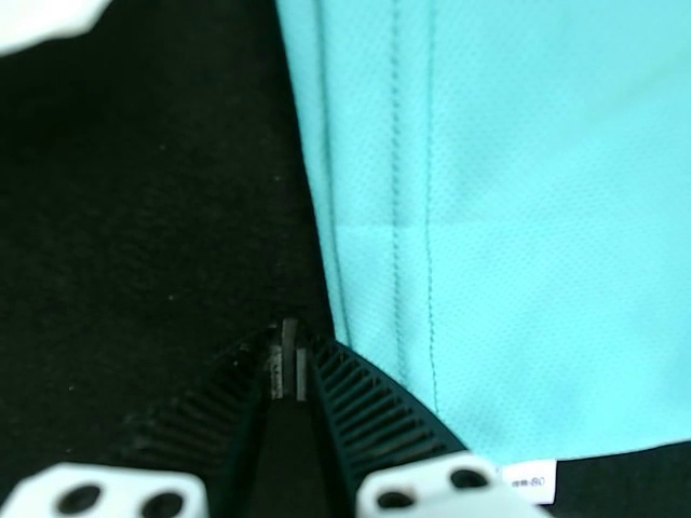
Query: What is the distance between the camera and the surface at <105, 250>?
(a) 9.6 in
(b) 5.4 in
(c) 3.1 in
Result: (b) 5.4 in
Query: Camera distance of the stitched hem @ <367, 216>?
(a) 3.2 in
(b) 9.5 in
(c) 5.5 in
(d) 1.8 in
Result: (c) 5.5 in
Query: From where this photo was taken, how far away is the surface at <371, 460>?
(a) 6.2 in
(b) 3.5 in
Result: (b) 3.5 in
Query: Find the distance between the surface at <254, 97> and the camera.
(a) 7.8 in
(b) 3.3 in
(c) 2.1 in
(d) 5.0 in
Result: (d) 5.0 in
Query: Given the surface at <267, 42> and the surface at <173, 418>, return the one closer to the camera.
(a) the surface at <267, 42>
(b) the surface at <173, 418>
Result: (b) the surface at <173, 418>
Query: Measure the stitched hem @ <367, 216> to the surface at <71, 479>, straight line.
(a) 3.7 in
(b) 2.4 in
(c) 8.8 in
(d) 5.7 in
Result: (a) 3.7 in
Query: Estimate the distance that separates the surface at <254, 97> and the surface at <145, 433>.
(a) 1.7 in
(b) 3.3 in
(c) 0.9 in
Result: (b) 3.3 in
